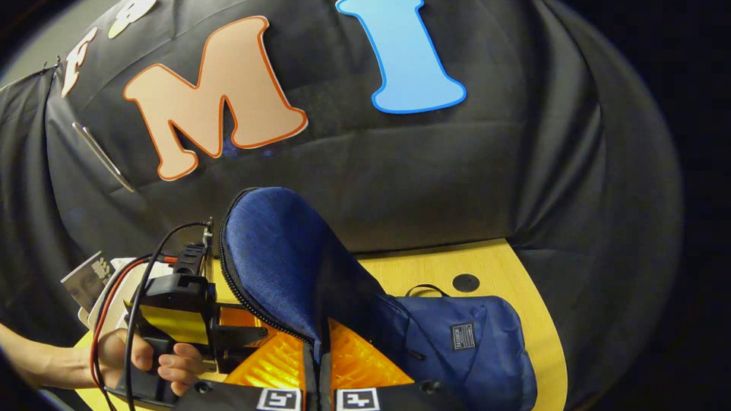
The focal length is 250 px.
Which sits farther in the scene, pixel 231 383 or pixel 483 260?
pixel 483 260

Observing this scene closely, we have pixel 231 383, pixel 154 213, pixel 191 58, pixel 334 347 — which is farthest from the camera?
pixel 154 213

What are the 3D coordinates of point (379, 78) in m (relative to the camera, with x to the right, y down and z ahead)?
(0.032, -0.232, 0.344)

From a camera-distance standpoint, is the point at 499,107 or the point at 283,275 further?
the point at 499,107

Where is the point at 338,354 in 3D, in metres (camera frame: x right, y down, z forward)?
(-0.010, 0.080, 0.094)

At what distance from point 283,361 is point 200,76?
497mm

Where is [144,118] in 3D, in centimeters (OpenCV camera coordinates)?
(-47.0, -23.9, 33.3)

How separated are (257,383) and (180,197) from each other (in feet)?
1.875

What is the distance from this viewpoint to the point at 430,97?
36.1 cm

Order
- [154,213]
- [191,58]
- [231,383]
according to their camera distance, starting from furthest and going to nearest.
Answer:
[154,213], [191,58], [231,383]

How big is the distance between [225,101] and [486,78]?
0.470m

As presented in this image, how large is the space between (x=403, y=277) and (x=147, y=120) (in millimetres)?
689

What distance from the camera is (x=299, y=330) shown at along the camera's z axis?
0.313 feet

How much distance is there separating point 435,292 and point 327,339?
37.1cm

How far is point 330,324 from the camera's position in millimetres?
120

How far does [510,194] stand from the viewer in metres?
0.461

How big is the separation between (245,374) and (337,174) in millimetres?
396

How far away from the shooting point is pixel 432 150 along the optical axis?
0.412 m

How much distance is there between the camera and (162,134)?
361mm

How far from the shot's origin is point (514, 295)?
36.9cm

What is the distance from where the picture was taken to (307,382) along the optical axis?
0.231 ft

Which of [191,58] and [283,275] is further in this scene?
[191,58]

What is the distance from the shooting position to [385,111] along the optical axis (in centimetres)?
37.4
